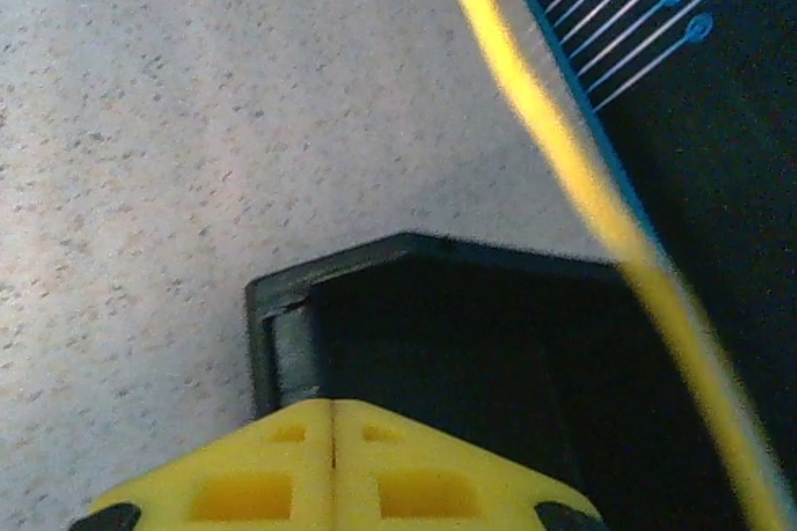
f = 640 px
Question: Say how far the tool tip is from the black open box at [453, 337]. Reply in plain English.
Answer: It's 0.211m.

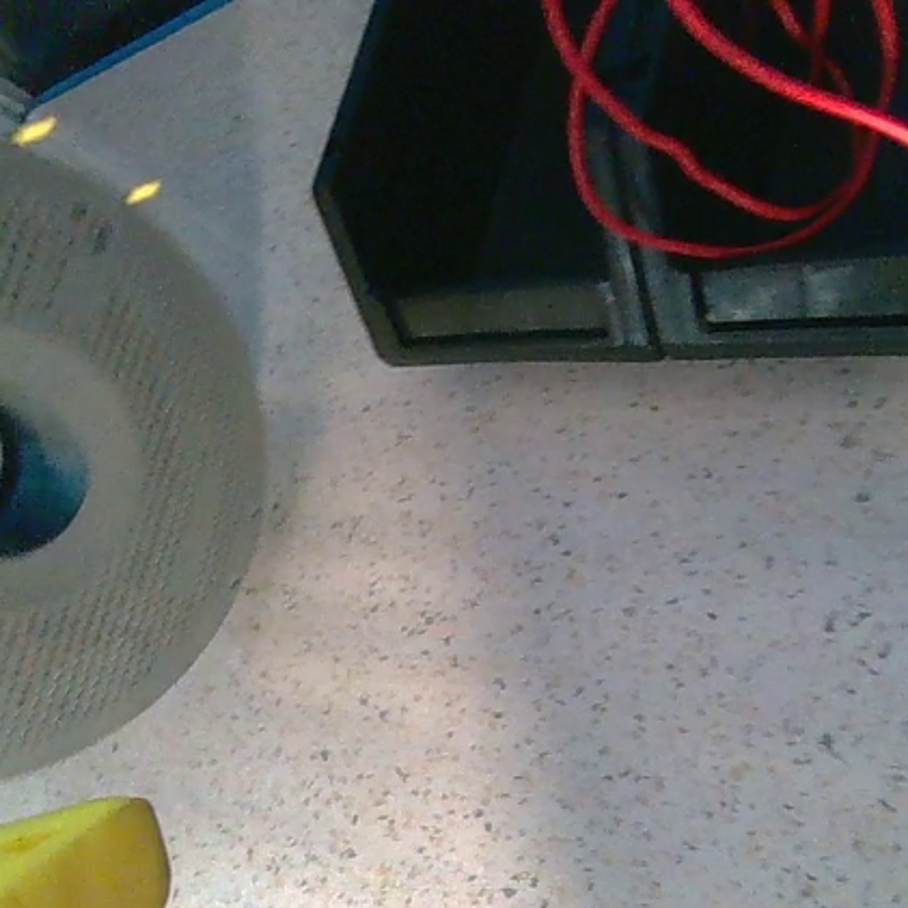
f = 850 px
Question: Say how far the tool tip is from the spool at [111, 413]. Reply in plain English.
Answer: It's 0.220m.

